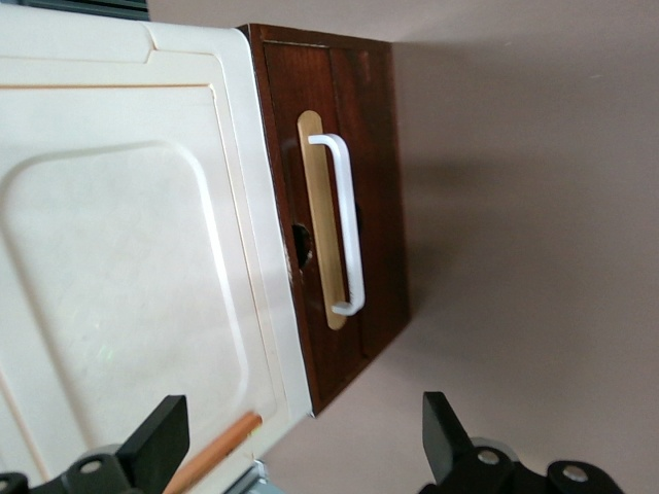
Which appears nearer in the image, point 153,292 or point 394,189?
point 153,292

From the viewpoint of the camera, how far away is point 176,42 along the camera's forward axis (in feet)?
0.805

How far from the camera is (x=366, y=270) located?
1.437 ft

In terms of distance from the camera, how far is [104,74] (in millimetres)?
216

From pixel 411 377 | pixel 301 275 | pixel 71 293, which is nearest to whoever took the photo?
pixel 71 293

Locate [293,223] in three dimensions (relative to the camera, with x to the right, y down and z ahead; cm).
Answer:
(-3.3, -2.5, 34.4)

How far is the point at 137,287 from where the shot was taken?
0.806ft

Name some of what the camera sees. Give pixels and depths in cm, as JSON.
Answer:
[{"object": "orange-brown strip", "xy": [216, 453], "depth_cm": 29.7}]

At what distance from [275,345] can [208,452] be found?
95 millimetres

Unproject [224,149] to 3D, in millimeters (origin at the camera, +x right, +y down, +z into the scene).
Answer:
(-76, -73, 281)

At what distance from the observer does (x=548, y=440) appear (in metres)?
0.482

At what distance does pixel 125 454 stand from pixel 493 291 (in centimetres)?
42.4

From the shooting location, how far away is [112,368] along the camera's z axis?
0.240 m

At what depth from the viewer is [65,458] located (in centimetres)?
22.6

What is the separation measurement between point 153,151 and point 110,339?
4.56 inches

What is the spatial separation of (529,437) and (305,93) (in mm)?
482

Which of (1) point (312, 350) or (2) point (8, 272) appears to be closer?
(2) point (8, 272)

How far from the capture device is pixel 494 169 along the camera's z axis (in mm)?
410
